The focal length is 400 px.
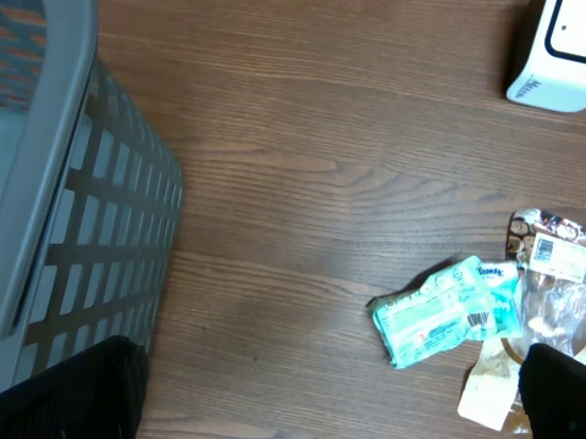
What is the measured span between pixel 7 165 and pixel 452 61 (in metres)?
0.474

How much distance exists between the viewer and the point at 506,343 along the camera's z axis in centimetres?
38.4

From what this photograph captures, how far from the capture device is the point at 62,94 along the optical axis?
0.156 m

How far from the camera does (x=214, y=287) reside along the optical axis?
0.419 metres

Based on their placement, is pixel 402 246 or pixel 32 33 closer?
pixel 32 33

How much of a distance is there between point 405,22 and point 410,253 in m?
0.259

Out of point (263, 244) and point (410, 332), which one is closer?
point (410, 332)

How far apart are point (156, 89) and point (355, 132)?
220mm

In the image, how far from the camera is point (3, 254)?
15.3 centimetres

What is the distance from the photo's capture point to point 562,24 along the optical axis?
1.154 feet

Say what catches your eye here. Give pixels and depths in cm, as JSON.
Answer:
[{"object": "grey basket", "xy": [49, 183], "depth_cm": 15.5}]

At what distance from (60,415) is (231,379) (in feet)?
1.183

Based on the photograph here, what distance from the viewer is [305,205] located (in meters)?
0.422

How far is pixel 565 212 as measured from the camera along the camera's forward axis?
0.404 metres

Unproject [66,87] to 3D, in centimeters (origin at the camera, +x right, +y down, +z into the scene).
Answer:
(-8.4, -5.0, 15.6)

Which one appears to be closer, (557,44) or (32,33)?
(32,33)

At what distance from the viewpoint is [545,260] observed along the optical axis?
377 millimetres

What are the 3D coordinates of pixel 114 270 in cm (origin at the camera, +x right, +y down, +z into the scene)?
(-11.4, 3.3, 26.5)
